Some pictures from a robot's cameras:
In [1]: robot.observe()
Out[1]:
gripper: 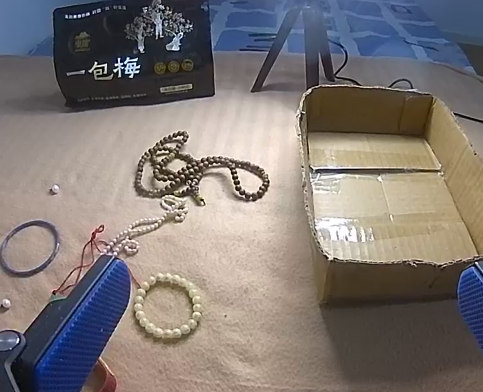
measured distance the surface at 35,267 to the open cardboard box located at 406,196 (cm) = 37.9
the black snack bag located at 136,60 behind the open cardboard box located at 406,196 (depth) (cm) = 13.4
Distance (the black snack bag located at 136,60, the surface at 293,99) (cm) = 23.4
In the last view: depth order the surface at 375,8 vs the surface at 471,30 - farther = surface at 471,30
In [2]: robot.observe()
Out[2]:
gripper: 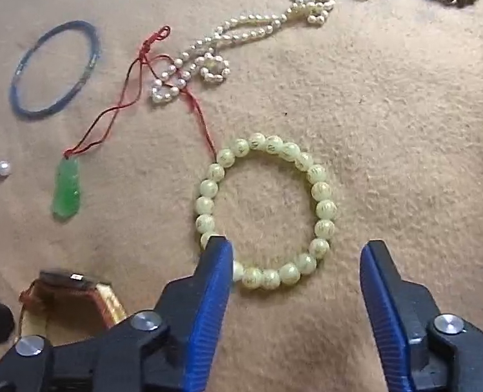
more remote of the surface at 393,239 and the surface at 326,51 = surface at 326,51
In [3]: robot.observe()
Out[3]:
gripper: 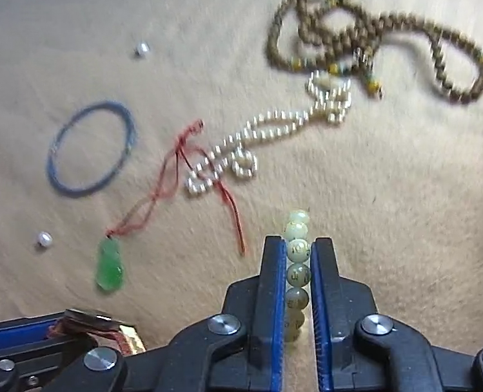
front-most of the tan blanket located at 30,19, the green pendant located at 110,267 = green pendant
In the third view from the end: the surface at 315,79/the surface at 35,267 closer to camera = surface at 35,267
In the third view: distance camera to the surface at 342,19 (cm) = 24.8
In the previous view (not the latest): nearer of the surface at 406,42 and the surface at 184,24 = surface at 406,42
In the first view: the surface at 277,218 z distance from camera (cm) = 38.3
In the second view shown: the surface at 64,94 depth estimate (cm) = 20.9
